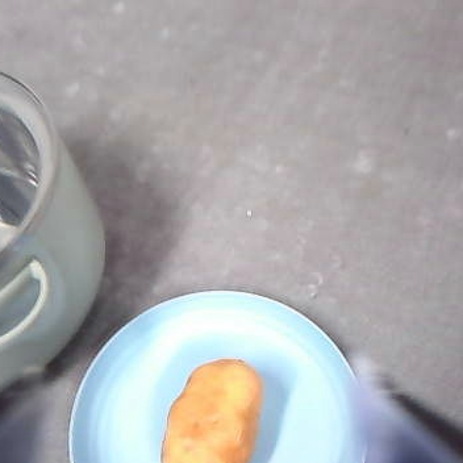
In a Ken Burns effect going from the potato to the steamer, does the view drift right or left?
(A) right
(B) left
(B) left
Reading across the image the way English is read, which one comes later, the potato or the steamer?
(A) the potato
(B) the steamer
(A) the potato
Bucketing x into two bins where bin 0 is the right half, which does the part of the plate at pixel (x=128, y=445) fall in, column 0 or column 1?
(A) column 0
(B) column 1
(B) column 1
